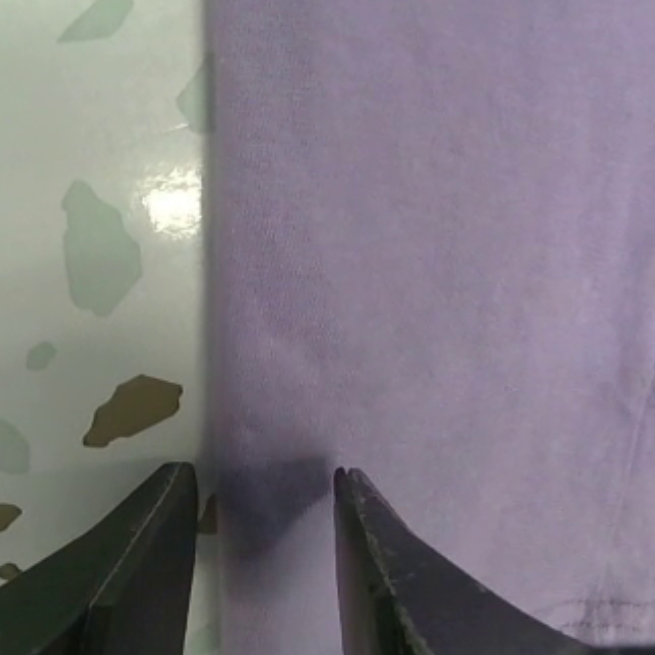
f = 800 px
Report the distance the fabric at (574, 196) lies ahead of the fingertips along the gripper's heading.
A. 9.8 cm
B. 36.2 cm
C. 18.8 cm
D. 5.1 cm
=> D.
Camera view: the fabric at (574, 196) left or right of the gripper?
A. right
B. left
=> A.
